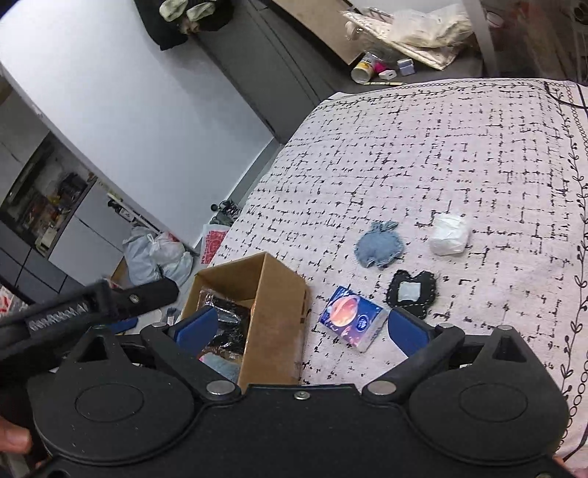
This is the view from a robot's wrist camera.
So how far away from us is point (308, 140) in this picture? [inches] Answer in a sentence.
Relative to the camera, point (308, 140) sits at a depth of 24.1 inches.

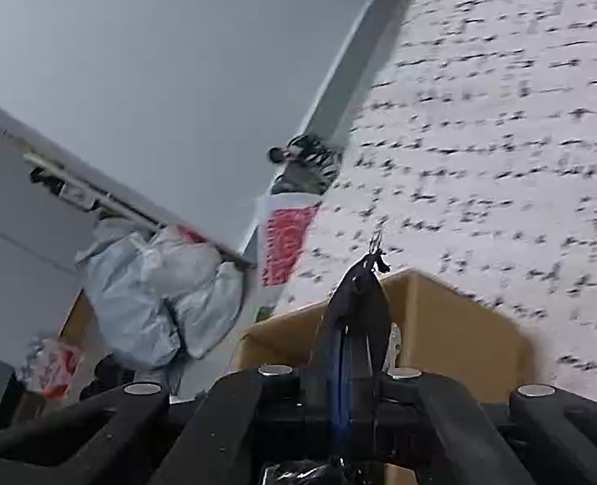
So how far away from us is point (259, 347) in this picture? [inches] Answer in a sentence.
Relative to the camera, point (259, 347) sits at a depth of 15.1 inches.

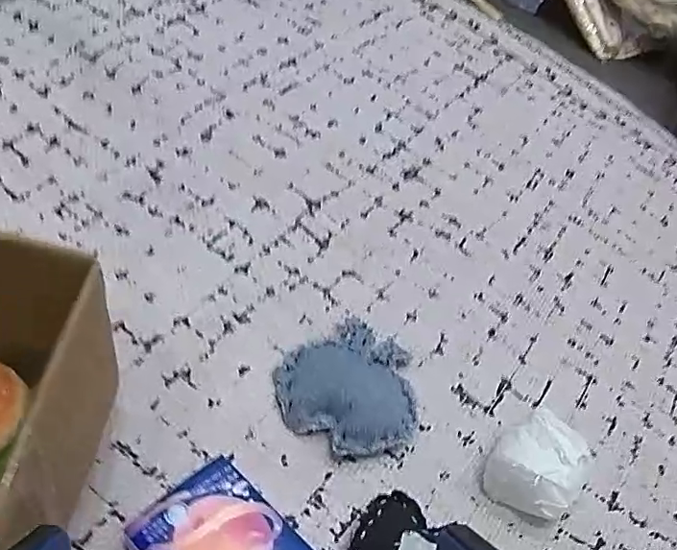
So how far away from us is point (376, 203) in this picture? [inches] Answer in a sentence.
Relative to the camera, point (376, 203) sits at a depth of 16.2 inches.

